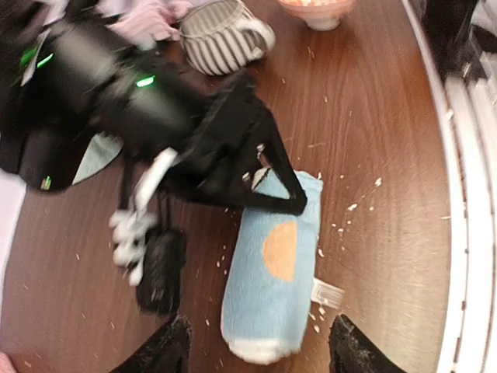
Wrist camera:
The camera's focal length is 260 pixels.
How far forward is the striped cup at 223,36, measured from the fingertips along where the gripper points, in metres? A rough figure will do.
Roughly 0.24 m.
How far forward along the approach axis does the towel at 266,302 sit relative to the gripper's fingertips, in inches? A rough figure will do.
Roughly 2 in.
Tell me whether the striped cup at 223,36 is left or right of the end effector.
Left.
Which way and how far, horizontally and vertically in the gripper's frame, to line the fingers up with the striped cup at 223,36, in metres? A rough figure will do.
Left: 0.04 m, up: 0.14 m.
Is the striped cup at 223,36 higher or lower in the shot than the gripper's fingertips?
Higher.
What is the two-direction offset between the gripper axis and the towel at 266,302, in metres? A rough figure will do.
Right: 0.01 m, down: 0.04 m.
